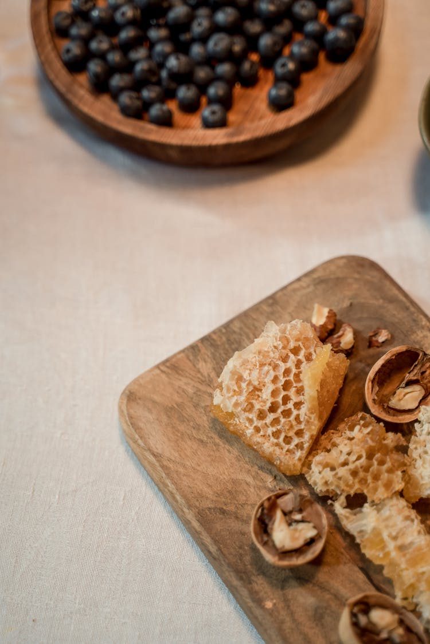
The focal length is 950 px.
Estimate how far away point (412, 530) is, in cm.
39.5
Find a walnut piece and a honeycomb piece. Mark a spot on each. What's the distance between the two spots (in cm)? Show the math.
Walnut piece: pixel (323, 320), depth ~ 45.4 cm
Honeycomb piece: pixel (280, 392), depth ~ 42.6 cm
Difference in the image plane ~ 3.9 cm
Depth difference = 45.4 - 42.6 = 2.8 cm
Total distance = sqrt(difference in the image plane**2 + depth difference**2) = sqrt(3.9**2 + 2.8**2) = 4.8 cm
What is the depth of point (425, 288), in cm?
50.2
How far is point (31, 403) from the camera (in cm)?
47.7
